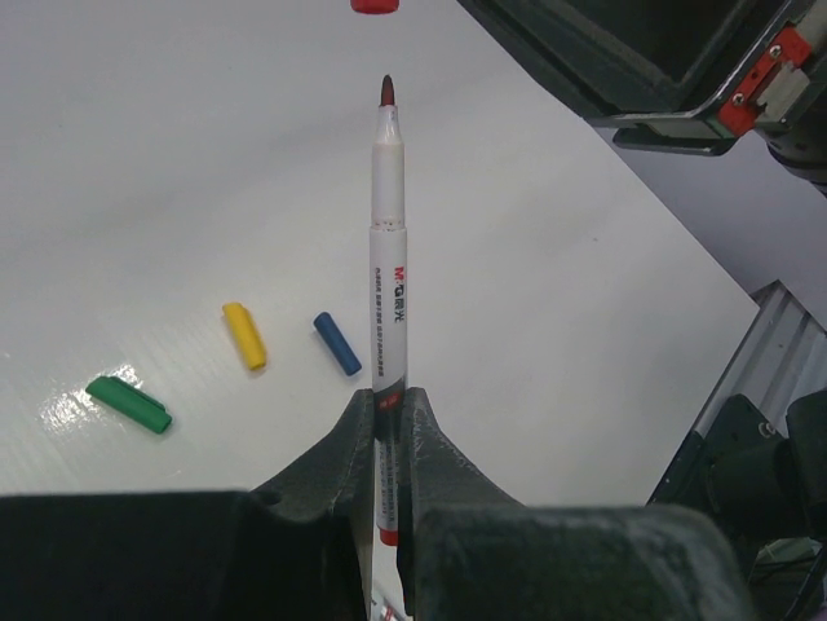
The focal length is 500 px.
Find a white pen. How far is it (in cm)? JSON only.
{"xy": [389, 233], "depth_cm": 12.2}
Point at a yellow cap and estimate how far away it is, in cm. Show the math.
Pixel: (239, 320)
Opposite edges: (232, 303), (260, 368)
Size in pixels = √((260 − 232)² + (368 − 303)²) = 71 px
Real size ≈ 4.3 cm
Distance = focal length × real size / size in pixels = 500 × 4.3 / 71 = 30.3 cm
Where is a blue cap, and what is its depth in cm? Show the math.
Pixel: (326, 326)
Opposite edges: (319, 316), (354, 372)
Size in pixels = √((354 − 319)² + (372 − 316)²) = 66 px
Real size ≈ 4.1 cm
Distance = focal length × real size / size in pixels = 500 × 4.1 / 66 = 31.1 cm
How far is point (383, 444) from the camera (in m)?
0.128
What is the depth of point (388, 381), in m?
0.133
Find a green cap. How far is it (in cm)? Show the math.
Pixel: (113, 391)
Opposite edges: (93, 380), (168, 423)
Size in pixels = √((168 − 93)² + (423 − 380)²) = 86 px
Real size ≈ 4.2 cm
Distance = focal length × real size / size in pixels = 500 × 4.2 / 86 = 24.4 cm
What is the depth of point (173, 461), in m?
0.255
